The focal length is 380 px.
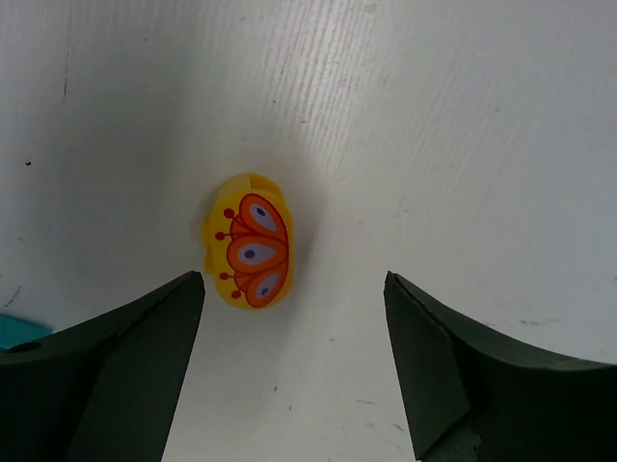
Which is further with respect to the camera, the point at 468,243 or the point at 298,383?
the point at 298,383

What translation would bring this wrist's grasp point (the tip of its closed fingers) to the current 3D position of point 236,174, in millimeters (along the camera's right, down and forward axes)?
(-31, -48, 45)

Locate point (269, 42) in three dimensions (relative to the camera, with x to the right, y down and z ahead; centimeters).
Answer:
(-1.8, -8.9, 17.3)

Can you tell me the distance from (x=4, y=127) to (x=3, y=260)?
0.222ft

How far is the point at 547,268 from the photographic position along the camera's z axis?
25.6 centimetres

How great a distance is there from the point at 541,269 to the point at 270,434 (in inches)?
8.77

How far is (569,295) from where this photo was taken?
27.0cm

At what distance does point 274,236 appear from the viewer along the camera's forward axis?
0.583 ft

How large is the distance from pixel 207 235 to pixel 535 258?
0.699 feet

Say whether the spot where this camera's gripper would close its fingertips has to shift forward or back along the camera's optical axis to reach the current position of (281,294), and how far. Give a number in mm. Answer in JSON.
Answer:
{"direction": "forward", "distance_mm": 41}

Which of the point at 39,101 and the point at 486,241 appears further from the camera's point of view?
the point at 486,241

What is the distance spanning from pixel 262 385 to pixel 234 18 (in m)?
0.215

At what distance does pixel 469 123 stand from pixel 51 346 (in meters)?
0.208

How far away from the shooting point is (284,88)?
0.597 ft

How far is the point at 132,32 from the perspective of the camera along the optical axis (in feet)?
0.531

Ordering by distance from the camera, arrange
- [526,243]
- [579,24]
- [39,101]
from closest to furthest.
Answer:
[39,101], [579,24], [526,243]

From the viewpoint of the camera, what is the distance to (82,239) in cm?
19.3

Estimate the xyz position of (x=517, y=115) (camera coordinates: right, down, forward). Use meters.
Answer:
(0.116, -0.067, 0.209)

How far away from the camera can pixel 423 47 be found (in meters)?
0.186

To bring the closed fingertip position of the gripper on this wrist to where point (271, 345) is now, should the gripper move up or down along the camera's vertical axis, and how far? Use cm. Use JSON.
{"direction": "down", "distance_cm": 5.3}

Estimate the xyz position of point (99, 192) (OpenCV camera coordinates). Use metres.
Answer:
(-0.103, -0.022, 0.185)

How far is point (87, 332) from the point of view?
0.281 feet

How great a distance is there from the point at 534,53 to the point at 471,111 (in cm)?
4.2

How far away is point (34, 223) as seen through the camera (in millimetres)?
186

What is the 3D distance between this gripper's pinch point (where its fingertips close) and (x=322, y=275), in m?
0.079

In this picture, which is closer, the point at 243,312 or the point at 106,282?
the point at 106,282

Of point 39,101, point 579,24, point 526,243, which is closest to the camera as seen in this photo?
point 39,101
